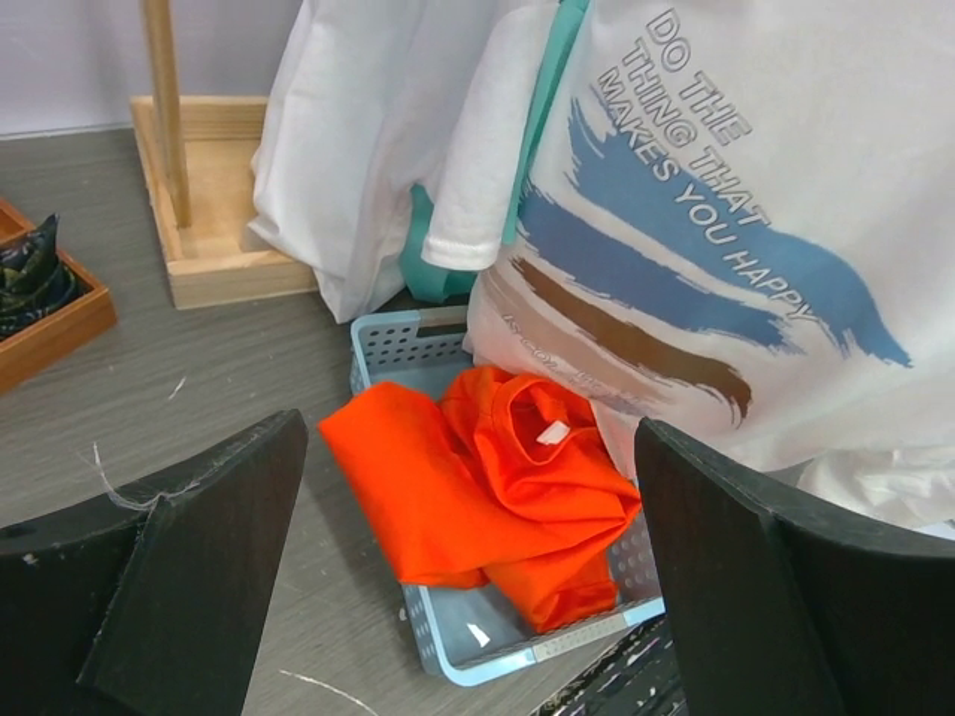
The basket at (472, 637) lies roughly 376 mm from the fingertips.
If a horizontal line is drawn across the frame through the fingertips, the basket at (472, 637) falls below it.
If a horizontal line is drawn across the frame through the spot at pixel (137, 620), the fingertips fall above it.
